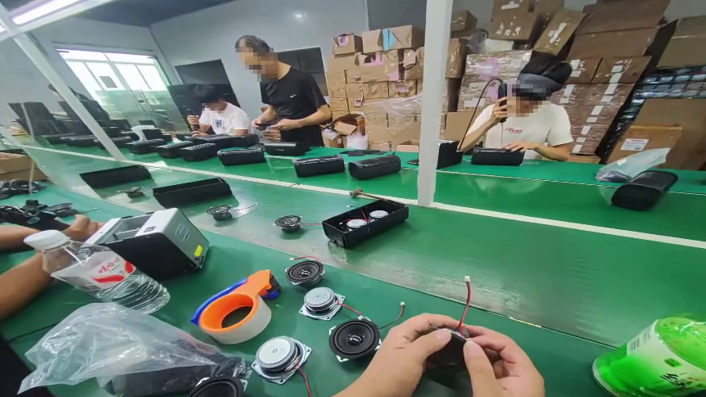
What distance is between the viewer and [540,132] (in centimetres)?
124.5

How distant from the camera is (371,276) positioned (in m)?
0.493

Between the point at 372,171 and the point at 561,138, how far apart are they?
976 mm

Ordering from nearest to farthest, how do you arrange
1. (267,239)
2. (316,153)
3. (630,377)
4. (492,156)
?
(630,377), (267,239), (492,156), (316,153)

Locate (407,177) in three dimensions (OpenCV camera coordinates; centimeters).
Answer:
(27.2, -13.4, 124.9)

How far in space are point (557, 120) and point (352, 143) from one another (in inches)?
122.22

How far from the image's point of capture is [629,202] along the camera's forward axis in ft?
2.192

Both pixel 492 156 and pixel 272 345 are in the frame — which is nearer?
pixel 272 345

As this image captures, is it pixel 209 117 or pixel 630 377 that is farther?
pixel 209 117

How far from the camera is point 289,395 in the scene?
296mm

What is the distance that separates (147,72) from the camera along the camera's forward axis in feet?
23.383

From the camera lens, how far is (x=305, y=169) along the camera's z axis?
1.214m

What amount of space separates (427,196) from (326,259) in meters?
0.411

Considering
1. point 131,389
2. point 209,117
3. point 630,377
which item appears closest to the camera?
point 630,377

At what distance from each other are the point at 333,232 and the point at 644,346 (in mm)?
562

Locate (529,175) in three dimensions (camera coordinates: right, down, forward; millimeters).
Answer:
(861, -147, 1172)

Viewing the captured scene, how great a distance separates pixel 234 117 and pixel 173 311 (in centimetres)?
257.5

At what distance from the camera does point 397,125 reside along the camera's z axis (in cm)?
353.7

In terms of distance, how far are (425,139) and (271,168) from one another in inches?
47.46

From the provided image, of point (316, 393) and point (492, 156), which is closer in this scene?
point (316, 393)

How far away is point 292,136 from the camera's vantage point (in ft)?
6.172

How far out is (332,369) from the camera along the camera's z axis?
317 millimetres

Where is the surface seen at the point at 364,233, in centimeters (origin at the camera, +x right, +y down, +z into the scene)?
(3.1, 11.4, 61.2)
